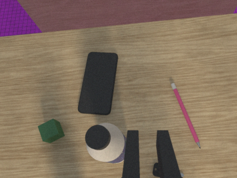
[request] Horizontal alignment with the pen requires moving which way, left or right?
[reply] Right
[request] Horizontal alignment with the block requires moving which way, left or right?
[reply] Left
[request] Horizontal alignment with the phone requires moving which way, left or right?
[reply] Left
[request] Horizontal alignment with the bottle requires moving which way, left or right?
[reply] Left
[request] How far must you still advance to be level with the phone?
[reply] Approximately 11.3 in
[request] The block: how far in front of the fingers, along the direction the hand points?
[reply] Approximately 7.7 in
